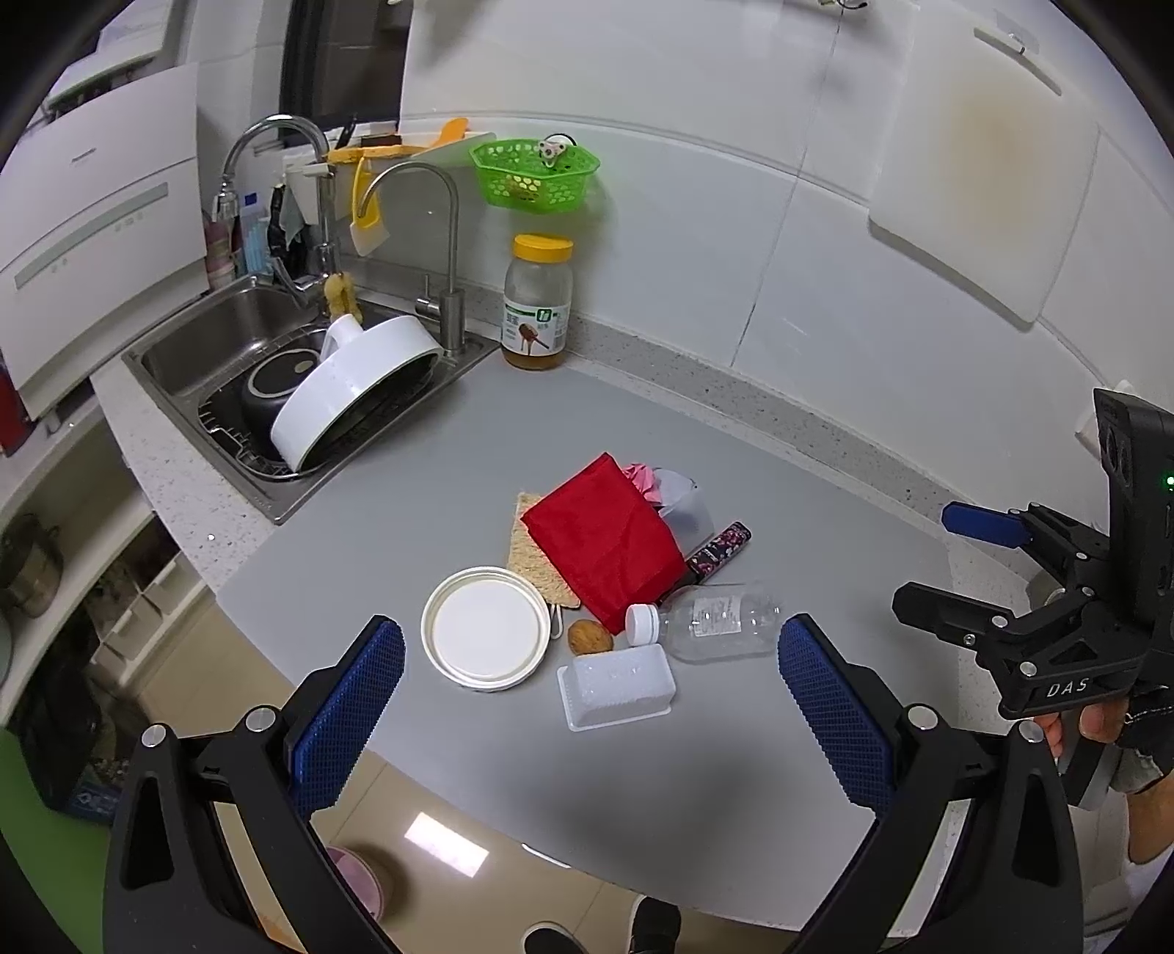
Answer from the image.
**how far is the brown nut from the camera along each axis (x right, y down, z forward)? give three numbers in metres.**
(-0.003, 0.107, 0.332)

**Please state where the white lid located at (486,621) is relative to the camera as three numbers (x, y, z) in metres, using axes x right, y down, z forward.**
(-0.080, 0.094, 0.324)

